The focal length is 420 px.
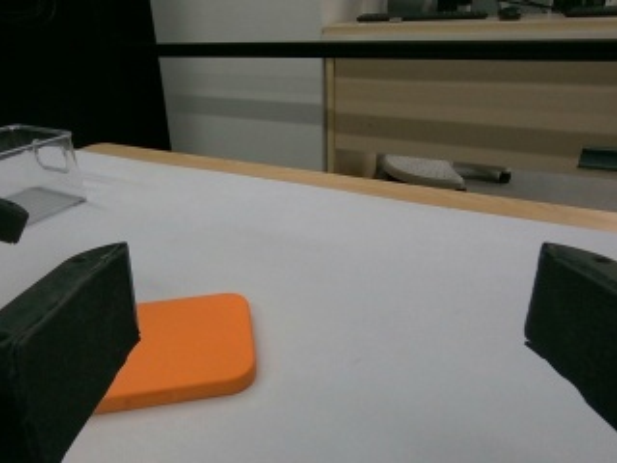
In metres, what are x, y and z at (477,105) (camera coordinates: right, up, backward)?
(0.528, 0.396, -1.329)

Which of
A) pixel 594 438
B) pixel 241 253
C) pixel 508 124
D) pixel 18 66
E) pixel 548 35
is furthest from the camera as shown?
pixel 508 124

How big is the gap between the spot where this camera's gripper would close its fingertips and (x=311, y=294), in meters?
0.181

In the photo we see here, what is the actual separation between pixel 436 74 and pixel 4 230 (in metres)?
1.335

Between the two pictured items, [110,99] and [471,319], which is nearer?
[471,319]

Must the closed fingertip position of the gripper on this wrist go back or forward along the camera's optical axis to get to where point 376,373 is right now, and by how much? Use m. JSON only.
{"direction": "forward", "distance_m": 0.114}

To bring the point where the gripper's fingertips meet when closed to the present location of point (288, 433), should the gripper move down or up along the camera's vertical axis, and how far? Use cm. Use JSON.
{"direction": "down", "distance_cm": 8.6}

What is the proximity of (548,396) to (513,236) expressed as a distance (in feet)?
0.555

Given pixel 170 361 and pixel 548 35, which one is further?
pixel 548 35

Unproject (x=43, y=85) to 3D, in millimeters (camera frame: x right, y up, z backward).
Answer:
(-738, 405, -1127)

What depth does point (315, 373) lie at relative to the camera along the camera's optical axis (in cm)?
22.7

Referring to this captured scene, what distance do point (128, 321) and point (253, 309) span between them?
19.4cm

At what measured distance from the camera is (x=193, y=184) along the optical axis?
47.4 cm

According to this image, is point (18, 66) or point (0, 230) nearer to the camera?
point (0, 230)

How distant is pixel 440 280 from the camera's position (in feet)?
0.986

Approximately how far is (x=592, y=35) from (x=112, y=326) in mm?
1383

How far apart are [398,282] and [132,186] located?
13.16 inches

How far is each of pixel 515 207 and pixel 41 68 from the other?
1230mm

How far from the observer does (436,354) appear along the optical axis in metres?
0.238

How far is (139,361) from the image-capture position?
221 millimetres

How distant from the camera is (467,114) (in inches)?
53.41

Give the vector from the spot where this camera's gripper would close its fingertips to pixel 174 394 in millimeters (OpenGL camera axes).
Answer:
(-72, -74, -95)

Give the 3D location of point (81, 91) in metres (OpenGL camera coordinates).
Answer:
(-0.688, 0.425, -1.236)

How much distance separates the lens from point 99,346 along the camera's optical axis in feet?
0.240

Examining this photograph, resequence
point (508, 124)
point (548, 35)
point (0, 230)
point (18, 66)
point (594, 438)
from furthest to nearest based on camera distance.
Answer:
1. point (508, 124)
2. point (548, 35)
3. point (18, 66)
4. point (0, 230)
5. point (594, 438)

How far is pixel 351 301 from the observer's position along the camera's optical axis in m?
0.281

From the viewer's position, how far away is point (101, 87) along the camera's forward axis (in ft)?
4.236
